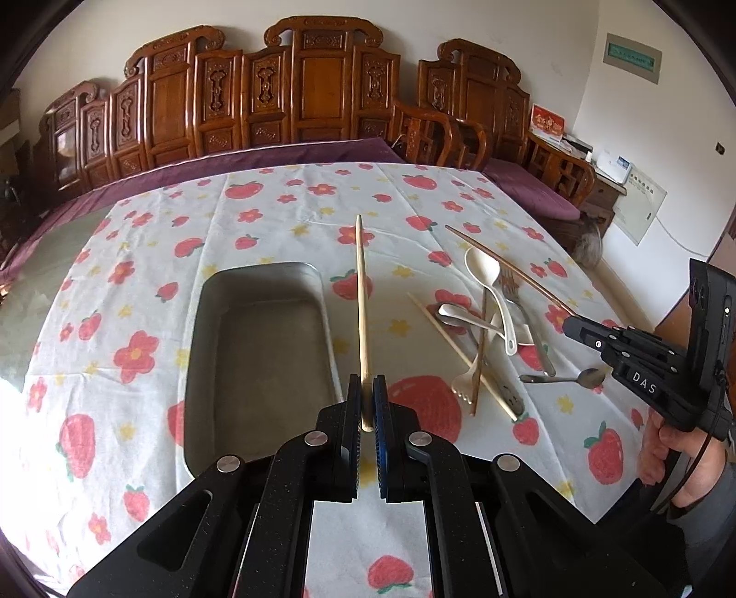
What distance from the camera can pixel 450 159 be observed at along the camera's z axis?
2.458 ft

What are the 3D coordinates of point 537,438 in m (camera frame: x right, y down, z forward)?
(0.177, 0.129, 0.234)

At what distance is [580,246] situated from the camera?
1344 millimetres

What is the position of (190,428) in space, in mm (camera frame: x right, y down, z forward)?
(-131, 86, 168)

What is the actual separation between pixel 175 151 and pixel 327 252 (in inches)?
45.85

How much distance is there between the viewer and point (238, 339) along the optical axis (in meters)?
0.275

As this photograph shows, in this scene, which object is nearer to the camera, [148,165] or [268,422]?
[268,422]

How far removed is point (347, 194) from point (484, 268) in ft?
0.942

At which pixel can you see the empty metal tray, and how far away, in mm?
(258, 345), 274 mm

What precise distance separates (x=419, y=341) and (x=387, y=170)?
0.481 meters

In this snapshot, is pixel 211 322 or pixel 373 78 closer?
pixel 211 322

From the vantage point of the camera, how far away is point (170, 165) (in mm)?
890

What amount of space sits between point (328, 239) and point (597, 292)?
50.6cm

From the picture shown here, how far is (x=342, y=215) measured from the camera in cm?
45.3

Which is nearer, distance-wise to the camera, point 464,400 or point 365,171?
point 464,400

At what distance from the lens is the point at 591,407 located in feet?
0.845

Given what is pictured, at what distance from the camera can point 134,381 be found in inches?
8.74

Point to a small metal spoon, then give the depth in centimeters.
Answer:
(566, 378), 28.4 centimeters

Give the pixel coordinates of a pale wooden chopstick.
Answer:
[362,304]

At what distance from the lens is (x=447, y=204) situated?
527mm
